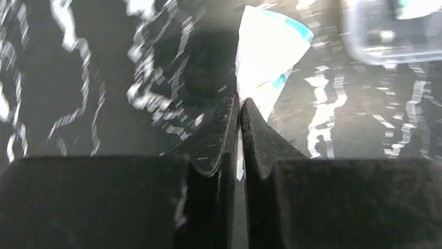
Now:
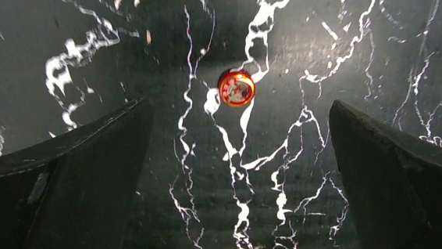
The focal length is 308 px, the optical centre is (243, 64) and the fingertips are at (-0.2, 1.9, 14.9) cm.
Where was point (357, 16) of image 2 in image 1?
[406, 105]
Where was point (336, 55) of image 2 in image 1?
[391, 142]
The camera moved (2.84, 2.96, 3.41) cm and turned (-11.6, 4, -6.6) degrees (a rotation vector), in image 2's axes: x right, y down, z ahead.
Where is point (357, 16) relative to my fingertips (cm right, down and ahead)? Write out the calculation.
In image 1: (406, 105)
Lens distortion: small
Corrected for the turn = (406, 105) rotated by (11.6, -4, 6.6) degrees = (376, 59)
Shift in y = 59 - 16 = 43 px
Pixels from centre = 59 - 64 = -5 px
Depth = (focal length · move down - pixels from centre · move ahead) / shift = (308 · 2.96 - (-5) · 3.41) / 43 = (911.68 - (-17.05)) / 43 = 928.73 / 43 = 21.6 cm
Right of the camera = (x - centre x) · depth / focal length = (357 - 243) · 21.6 / 308 = 8.0 cm
Down from the camera = (y - centre y) · depth / focal length = (16 - 64) · 21.6 / 308 = -3.4 cm
From the fingertips = (right, down, depth) - fingertips = (8.0, -3.4, 21.6) - (-0.2, 1.9, 14.9) = (8.2, -5.3, 6.7) cm
Between the fingers? no
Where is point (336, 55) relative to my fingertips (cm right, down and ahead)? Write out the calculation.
In image 1: (391, 142)
Lens distortion: small
Corrected for the turn = (391, 142) rotated by (11.6, -4, 6.6) degrees = (355, 91)
Shift in y = 91 - 55 = 36 px
Pixels from centre = 91 - 64 = 27 px
Depth = (focal length · move down - pixels from centre · move ahead) / shift = (308 · 2.96 - 27 · 3.41) / 36 = (911.68 - 92.07) / 36 = 819.61 / 36 = 22.8 cm
Right of the camera = (x - centre x) · depth / focal length = (336 - 243) · 22.8 / 308 = 6.9 cm
Down from the camera = (y - centre y) · depth / focal length = (55 - 64) · 22.8 / 308 = -0.7 cm
From the fingertips = (right, down, depth) - fingertips = (6.9, -0.7, 22.8) - (-0.2, 1.9, 14.9) = (7.1, -2.6, 7.9) cm
Between the fingers? no
